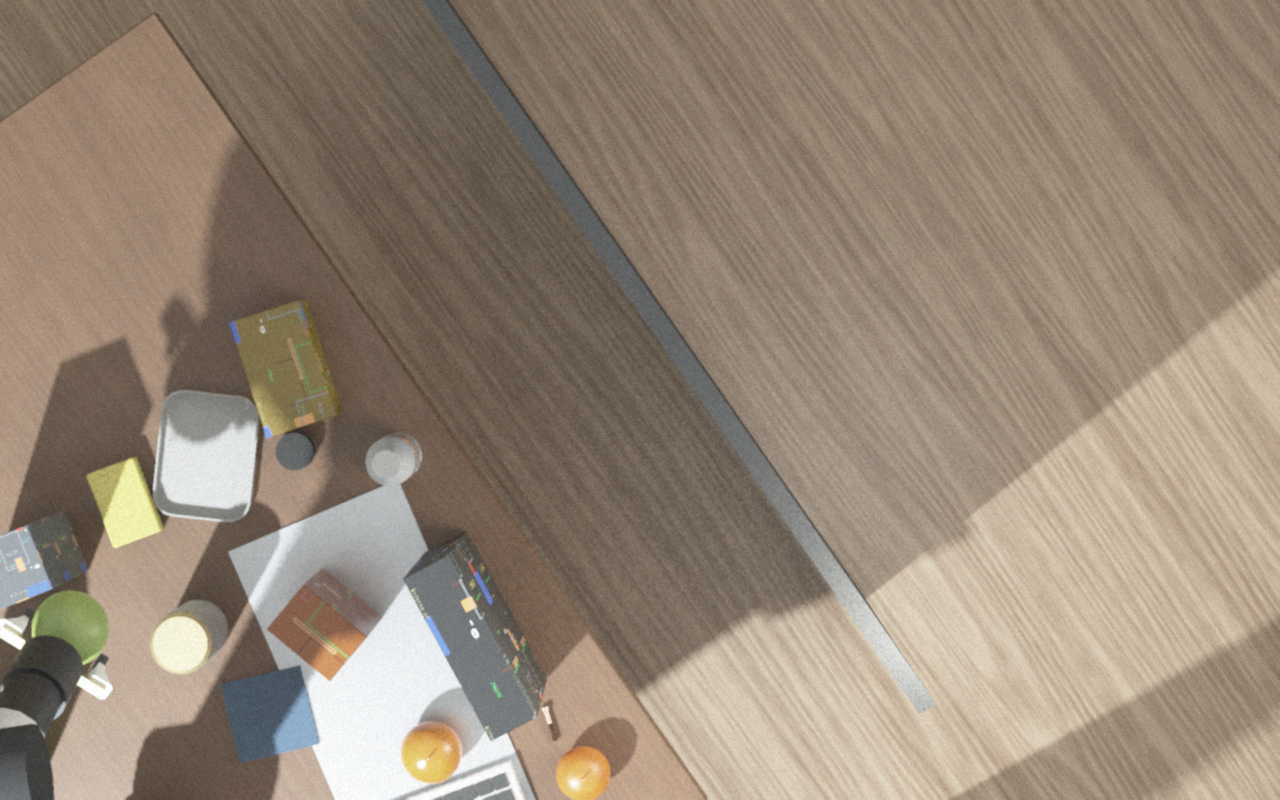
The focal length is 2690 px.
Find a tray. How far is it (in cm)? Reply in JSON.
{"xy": [206, 456], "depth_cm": 298.4}
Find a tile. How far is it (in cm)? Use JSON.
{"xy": [270, 714], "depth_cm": 299.4}
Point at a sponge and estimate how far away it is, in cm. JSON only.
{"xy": [125, 501], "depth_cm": 296.4}
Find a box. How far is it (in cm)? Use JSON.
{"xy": [324, 623], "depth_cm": 282.8}
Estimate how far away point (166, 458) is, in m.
2.98
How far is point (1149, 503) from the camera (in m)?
3.65
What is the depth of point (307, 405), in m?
2.92
